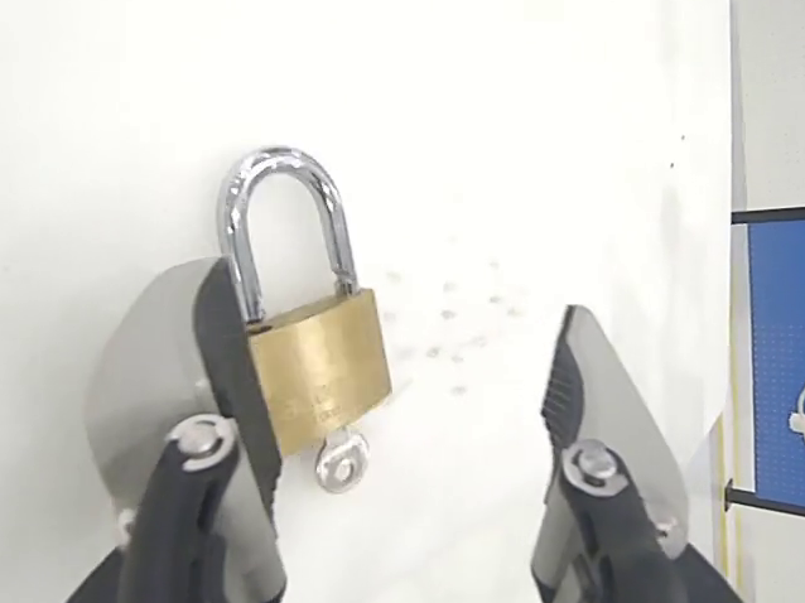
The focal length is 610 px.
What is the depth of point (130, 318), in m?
0.107
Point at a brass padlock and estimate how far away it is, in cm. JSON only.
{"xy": [322, 358], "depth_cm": 14.8}
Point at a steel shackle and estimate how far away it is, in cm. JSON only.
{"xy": [260, 164], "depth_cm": 14.8}
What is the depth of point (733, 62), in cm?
255.2
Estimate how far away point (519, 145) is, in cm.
25.0
